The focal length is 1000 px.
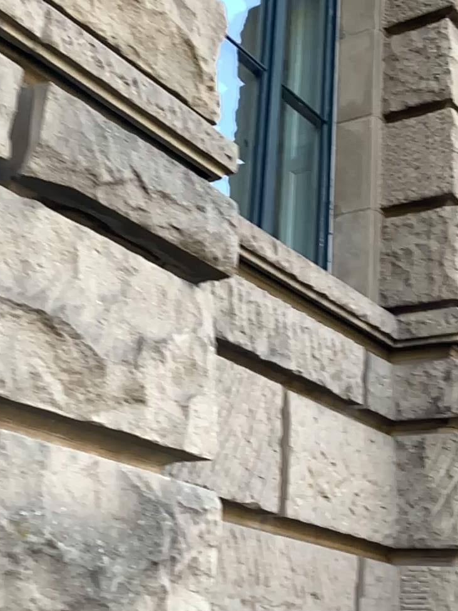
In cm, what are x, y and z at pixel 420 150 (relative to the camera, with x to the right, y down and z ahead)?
(90, -72, 461)

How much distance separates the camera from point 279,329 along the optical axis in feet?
12.3

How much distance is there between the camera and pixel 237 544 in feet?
11.1

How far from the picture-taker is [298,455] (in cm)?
375

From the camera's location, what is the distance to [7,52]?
7.55ft

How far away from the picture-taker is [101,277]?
2.42 meters

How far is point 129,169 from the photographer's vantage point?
101 inches

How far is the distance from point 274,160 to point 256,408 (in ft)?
4.37

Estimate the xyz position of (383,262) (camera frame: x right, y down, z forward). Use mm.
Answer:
(686, -188, 4427)

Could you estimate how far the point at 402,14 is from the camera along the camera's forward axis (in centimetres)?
483

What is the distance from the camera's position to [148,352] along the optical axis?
8.28ft

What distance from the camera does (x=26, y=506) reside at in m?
2.07

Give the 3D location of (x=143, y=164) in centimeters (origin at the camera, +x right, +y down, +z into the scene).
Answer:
(-23, -38, 267)
